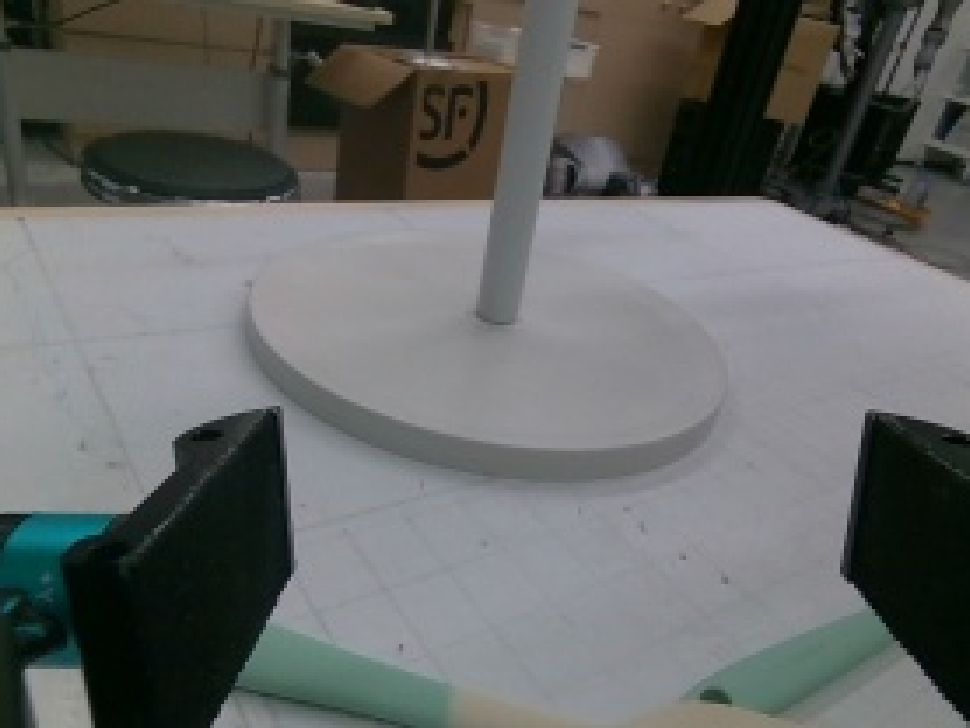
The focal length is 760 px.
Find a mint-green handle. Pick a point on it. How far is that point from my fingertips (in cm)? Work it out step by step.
Where the fingertips would meet: at (562, 469), depth ≈ 11.4 cm
Mint-green handle: at (779, 673), depth ≈ 19.5 cm
Forward = object depth - fingertip depth = 19.5 - 11.4 = 8.1 cm
Right of the fingertips ≈ 6.3 cm
Down from the fingertips ≈ 5.8 cm
Total distance = √(forward² + right² + down²) = √(8.1² + 6.3² + 5.8²) = 11.8 cm
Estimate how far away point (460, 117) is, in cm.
176.5
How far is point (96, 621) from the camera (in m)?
0.07
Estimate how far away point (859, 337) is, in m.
0.43
